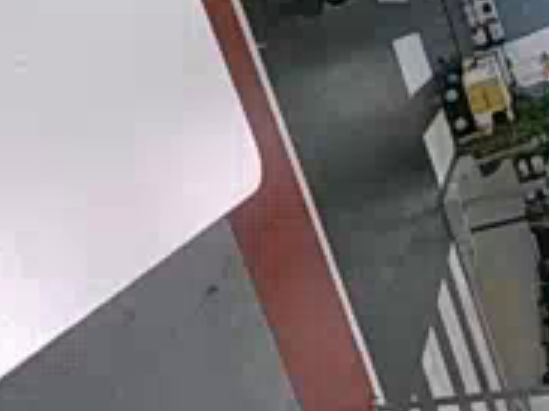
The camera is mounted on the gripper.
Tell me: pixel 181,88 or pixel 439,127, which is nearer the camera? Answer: pixel 181,88
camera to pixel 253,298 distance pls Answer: approximately 2.39 m
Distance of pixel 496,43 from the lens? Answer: approximately 14.47 m
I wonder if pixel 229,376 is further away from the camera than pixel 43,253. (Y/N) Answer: Y
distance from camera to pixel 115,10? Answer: approximately 0.45 m
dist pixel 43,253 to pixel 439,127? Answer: approximately 7.87 m
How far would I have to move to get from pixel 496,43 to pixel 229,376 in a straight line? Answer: approximately 13.74 m
